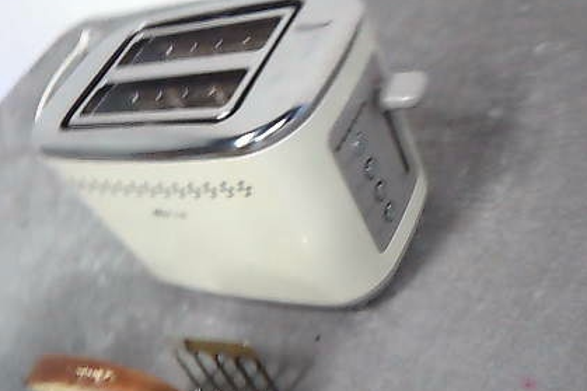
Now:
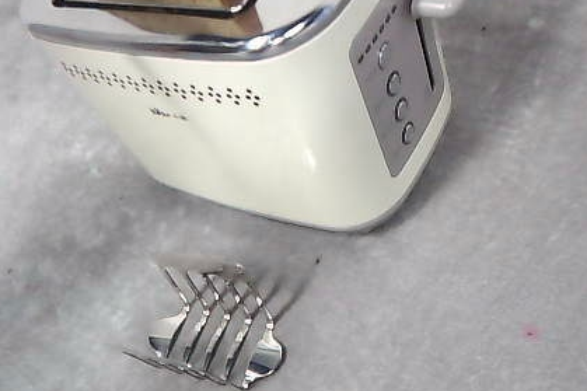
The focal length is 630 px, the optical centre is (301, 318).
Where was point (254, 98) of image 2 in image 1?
[246, 189]
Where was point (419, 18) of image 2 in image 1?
[387, 111]
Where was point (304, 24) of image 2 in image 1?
[285, 120]
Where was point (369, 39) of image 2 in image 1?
[344, 131]
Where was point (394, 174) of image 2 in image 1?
[381, 249]
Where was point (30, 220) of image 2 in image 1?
[41, 330]
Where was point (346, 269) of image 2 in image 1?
[346, 343]
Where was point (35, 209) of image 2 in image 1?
[47, 319]
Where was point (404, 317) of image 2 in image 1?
[405, 382]
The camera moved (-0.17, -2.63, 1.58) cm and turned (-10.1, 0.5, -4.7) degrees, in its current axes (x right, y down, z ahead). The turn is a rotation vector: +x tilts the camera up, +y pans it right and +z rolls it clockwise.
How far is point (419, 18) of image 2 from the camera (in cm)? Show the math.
Same point in image 1: (387, 111)
Lens distortion: small
Without the rotation = (387, 111) rotated by (10.1, -0.5, 4.7) degrees = (411, -12)
Shift in y = -12 - 18 = -30 px
Pixels from centre = -12 - 318 = -330 px
Depth = (focal length × move down - pixels from centre × move ahead) / shift = (630 × (-2.63) - (-330) × 1.58) / (-30) = (-1656.9 - (-521.4)) / (-30) = -1135.5 / (-30) = 37.9 cm
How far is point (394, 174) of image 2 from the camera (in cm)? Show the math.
Same point in image 1: (381, 249)
Lens distortion: small
Without the rotation = (381, 249) rotated by (10.1, -0.5, 4.7) degrees = (388, 140)
Shift in y = 140 - 174 = -34 px
Pixels from centre = 140 - 318 = -178 px
Depth = (focal length × move down - pixels from centre × move ahead) / shift = (630 × (-2.63) - (-178) × 1.58) / (-34) = (-1656.9 - (-281.24)) / (-34) = -1375.66 / (-34) = 40.5 cm
